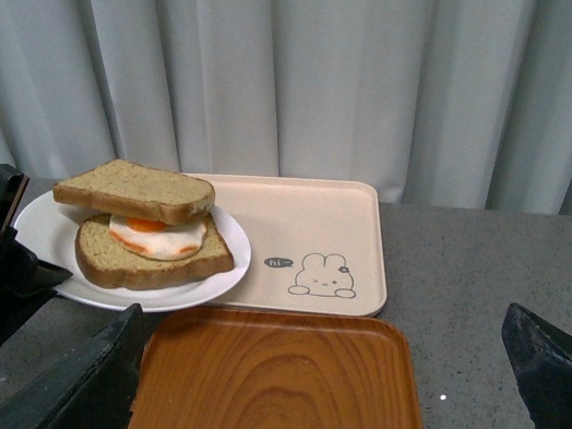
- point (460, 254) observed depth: 497mm
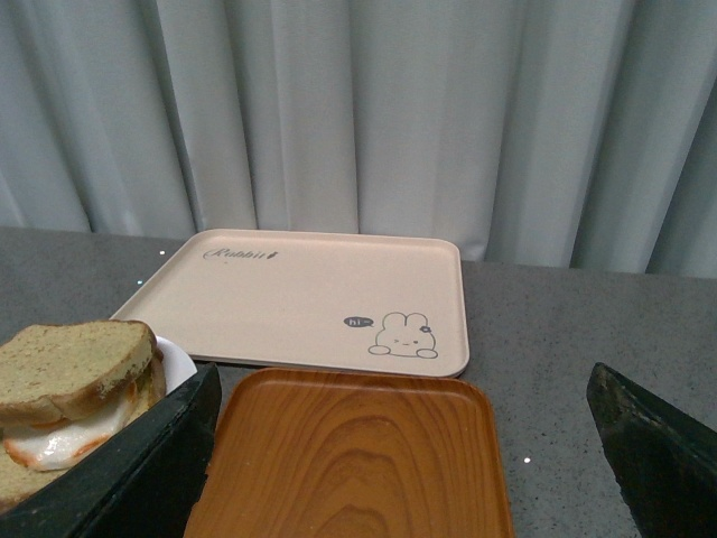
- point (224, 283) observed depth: 551mm
